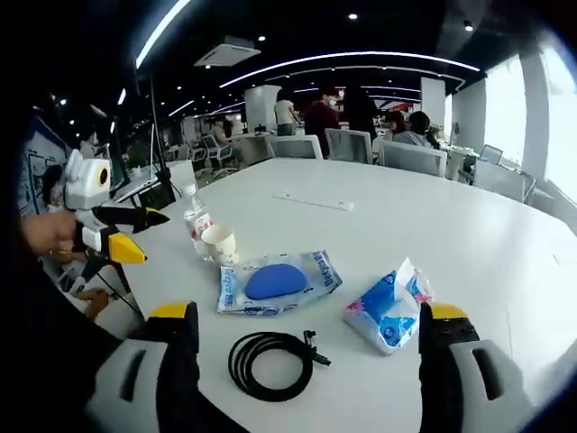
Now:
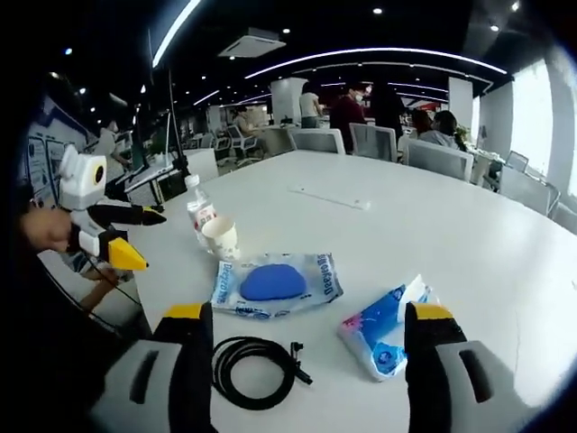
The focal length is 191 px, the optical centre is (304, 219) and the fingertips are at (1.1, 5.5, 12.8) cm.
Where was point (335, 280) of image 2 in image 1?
[333, 273]
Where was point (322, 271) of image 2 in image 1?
[319, 266]
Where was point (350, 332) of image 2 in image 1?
[355, 314]
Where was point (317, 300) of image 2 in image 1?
[320, 292]
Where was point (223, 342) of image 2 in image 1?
[240, 339]
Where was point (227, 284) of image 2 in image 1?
[231, 287]
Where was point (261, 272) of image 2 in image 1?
[263, 273]
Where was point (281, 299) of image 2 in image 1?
[286, 294]
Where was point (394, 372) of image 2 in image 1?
[400, 344]
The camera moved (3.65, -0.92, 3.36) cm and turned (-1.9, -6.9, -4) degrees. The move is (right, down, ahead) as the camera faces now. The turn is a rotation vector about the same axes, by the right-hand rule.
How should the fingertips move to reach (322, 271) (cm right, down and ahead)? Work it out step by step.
In image 1: (319, 266)
Lens distortion: small
With the camera's turn undone = (319, 266) rotated by (1.9, 6.9, 4) degrees = (339, 262)
Parallax in x = 339 - 322 = 17 px
Pixels from centre = 339 - 304 = 35 px
Depth = (focal length * move right - pixels from centre * move ahead) / parallax = (191 * 3.65 - 35 * 3.36) / 17 = (697.15 - 117.6) / 17 = 579.55 / 17 = 34.1 cm
Right of the camera ~ 3.4 cm
Down from the camera ~ 9.6 cm
Offset = (right, down, depth) - fingertips = (3.4, 9.6, 34.1) - (1.1, 5.5, 12.8) = (2.3, 4.1, 21.3) cm
Between the fingers? no
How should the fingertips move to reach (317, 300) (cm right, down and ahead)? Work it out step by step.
In image 1: (320, 292)
Lens distortion: small
With the camera's turn undone = (320, 292) rotated by (1.9, 6.9, 4) degrees = (338, 288)
Parallax in x = 338 - 317 = 21 px
Pixels from centre = 338 - 304 = 34 px
Depth = (focal length * move right - pixels from centre * move ahead) / parallax = (191 * 3.65 - 34 * 3.36) / 21 = (697.15 - 114.24) / 21 = 582.91 / 21 = 27.8 cm
Right of the camera ~ 2.1 cm
Down from the camera ~ 12.6 cm
Offset = (right, down, depth) - fingertips = (2.1, 12.6, 27.8) - (1.1, 5.5, 12.8) = (1.0, 7.1, 15.0) cm
Between the fingers? no
